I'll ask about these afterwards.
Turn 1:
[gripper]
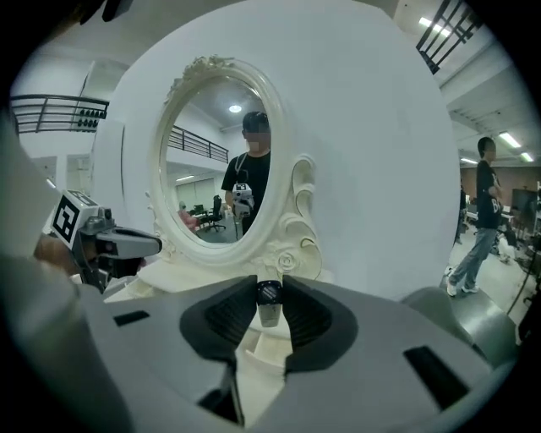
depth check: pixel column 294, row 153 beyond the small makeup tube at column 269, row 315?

Yes.

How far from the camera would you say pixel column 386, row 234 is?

About 247 millimeters.

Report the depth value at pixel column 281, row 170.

About 261 millimeters.

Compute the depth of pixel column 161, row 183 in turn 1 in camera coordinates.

About 400 millimeters.

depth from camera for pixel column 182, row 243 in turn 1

About 386 millimeters.

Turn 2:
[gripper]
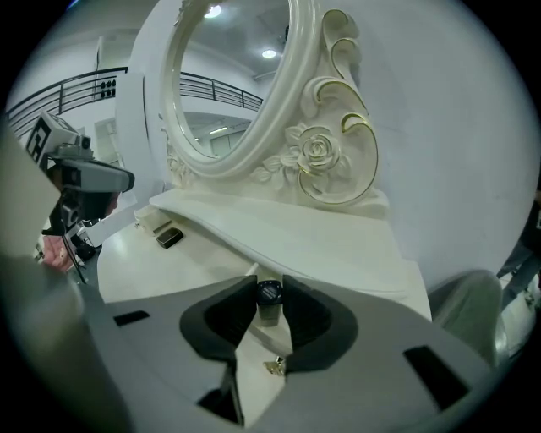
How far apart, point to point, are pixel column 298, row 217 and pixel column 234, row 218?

About 112 millimeters.

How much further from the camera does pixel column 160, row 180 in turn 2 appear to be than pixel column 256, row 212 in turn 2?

About 419 millimeters.

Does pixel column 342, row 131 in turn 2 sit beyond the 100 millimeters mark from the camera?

Yes.

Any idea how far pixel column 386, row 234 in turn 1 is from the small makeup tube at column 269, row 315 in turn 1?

About 325 millimeters.

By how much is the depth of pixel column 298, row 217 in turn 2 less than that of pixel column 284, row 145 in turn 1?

44 millimeters.

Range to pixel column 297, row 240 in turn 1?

About 292 millimeters.

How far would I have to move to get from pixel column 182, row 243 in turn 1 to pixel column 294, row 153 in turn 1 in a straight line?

About 443 millimeters.

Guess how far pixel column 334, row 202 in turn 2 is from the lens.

About 192 millimeters.

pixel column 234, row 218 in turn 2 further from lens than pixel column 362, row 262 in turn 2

Yes.

